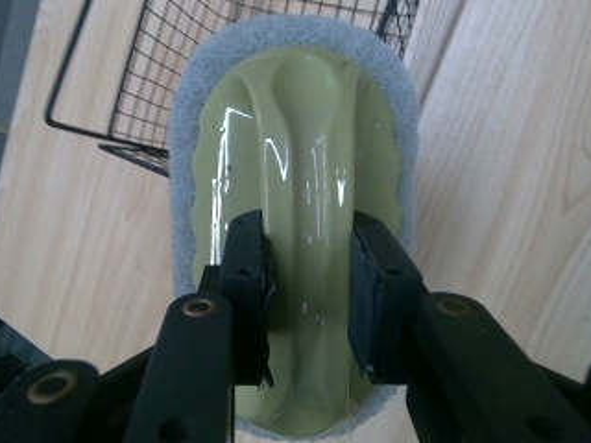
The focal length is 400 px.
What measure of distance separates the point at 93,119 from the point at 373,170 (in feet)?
1.072

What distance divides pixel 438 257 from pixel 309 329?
0.183 metres

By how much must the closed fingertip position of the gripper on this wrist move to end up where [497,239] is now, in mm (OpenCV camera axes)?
(116, 3, 127)

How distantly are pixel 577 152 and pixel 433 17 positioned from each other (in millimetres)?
113

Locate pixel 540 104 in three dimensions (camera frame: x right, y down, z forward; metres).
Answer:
(0.136, -0.065, 0.234)

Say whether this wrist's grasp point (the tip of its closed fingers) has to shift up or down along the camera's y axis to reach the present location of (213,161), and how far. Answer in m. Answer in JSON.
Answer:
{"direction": "up", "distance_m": 0.023}

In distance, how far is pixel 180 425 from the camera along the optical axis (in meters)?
0.048

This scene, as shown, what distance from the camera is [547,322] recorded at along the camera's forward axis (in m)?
0.232

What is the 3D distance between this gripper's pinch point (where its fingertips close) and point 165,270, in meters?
0.239

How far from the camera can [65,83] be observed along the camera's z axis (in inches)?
14.18

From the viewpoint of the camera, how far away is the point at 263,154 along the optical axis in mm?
91

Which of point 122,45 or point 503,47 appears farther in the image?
point 122,45

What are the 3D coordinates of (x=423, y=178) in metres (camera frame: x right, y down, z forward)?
(0.079, -0.027, 0.257)

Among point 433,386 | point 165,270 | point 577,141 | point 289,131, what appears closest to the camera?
point 433,386

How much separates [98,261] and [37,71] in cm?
20.0

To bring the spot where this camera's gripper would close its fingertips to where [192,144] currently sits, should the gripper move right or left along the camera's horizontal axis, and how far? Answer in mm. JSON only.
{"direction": "left", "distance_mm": 31}

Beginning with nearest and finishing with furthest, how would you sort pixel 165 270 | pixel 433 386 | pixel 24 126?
pixel 433 386 → pixel 165 270 → pixel 24 126

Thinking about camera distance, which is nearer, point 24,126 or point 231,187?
point 231,187

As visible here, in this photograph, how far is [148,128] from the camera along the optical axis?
12.83 inches

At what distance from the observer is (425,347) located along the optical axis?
69 mm

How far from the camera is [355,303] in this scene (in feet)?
0.291

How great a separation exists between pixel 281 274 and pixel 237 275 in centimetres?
1.8

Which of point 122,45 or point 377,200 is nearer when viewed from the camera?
point 377,200

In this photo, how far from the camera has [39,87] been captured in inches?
14.62

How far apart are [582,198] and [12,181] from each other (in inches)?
18.79

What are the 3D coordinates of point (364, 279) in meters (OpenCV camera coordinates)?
(0.014, 0.012, 0.085)

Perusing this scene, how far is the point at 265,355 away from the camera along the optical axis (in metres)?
0.080
